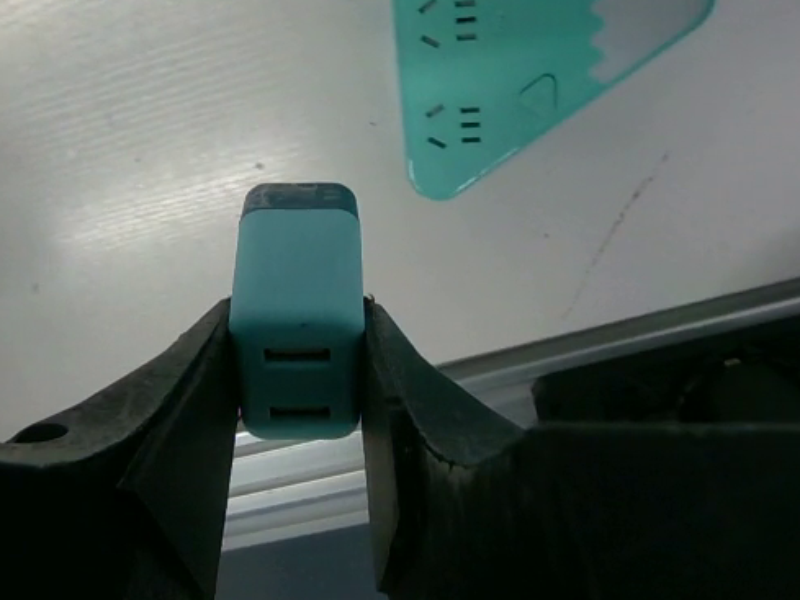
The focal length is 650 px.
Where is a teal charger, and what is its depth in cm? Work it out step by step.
Position in the image: (298, 313)
Edges: (231, 310), (364, 310)
Apparent size = 364 - 231 = 133 px
Physical size: about 2.5 cm
Distance = focal length * physical size / apparent size = 650 * 2.5 / 133 = 12.2 cm
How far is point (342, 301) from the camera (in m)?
0.124
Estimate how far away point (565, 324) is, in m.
0.341
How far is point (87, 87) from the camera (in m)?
0.305
